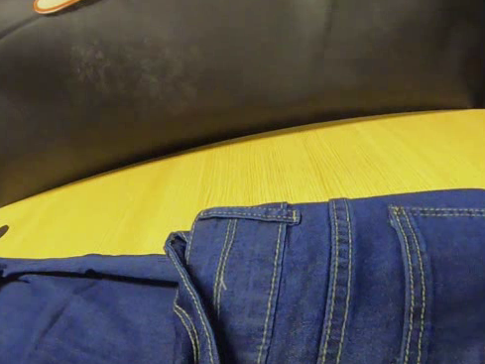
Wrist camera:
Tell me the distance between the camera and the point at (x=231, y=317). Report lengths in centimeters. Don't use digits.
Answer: Fourteen centimetres.
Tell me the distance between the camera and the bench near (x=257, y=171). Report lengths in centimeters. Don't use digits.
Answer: Thirty-eight centimetres.
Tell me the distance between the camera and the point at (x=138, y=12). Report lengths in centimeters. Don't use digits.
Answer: Thirty-five centimetres.
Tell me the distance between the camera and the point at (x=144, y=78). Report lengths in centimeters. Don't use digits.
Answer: Forty centimetres.
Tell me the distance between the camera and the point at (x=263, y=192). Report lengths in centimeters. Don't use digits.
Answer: Thirty-four centimetres.
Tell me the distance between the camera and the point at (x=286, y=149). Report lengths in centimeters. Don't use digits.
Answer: Forty-two centimetres.
